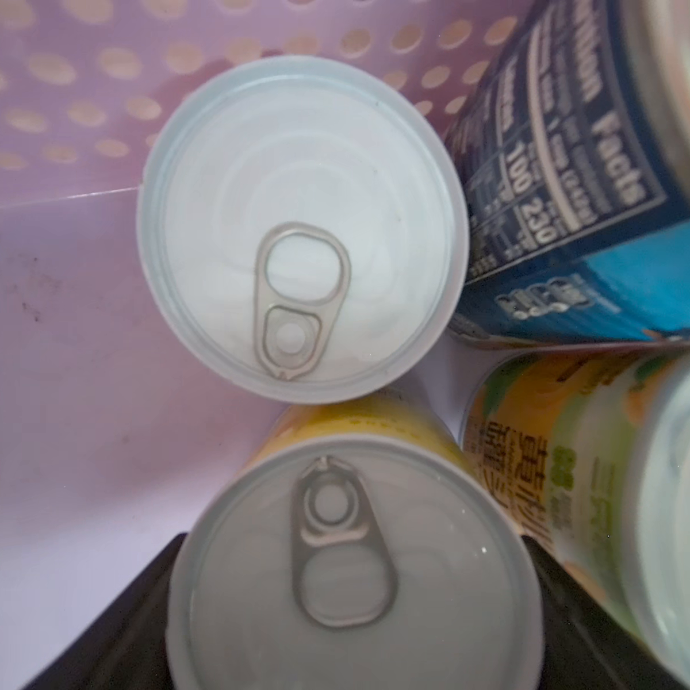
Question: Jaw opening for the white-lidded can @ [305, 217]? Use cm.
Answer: 7.4

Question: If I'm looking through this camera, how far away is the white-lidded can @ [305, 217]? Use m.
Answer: 0.089

